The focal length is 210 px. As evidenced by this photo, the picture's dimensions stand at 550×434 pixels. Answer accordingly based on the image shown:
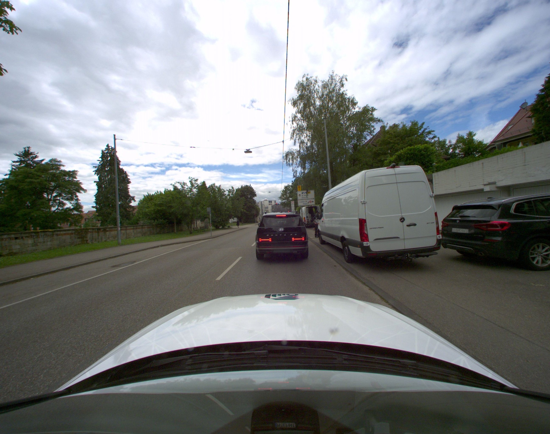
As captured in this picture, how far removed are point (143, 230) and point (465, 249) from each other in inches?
1086

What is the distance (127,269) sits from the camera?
297 inches

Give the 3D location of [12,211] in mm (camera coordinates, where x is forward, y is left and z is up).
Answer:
(36418, 47107, 744)

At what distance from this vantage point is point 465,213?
19.3 ft

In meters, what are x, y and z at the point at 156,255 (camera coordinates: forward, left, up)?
(10.57, 6.26, -2.03)

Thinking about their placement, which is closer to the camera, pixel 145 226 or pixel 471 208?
pixel 471 208

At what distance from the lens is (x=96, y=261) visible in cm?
966

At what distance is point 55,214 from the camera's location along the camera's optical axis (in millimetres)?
37579

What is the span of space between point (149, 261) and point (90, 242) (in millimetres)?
12444

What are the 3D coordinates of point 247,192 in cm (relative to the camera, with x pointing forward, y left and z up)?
(6033, 924, 677)

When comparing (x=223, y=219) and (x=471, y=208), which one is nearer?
(x=471, y=208)

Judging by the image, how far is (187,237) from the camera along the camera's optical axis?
2040cm

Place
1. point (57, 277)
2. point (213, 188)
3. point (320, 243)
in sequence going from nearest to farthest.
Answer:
point (57, 277), point (320, 243), point (213, 188)

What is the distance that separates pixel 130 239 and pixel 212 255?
51.6ft

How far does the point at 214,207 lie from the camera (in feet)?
110

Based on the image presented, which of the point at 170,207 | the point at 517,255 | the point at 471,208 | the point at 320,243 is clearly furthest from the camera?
the point at 170,207

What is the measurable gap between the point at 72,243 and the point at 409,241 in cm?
2089

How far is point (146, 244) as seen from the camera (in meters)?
15.3

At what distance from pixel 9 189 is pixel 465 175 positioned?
194 ft

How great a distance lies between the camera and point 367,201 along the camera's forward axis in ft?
16.9

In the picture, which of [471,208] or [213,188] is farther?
[213,188]

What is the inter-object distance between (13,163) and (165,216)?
224 feet

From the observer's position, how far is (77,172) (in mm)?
41402
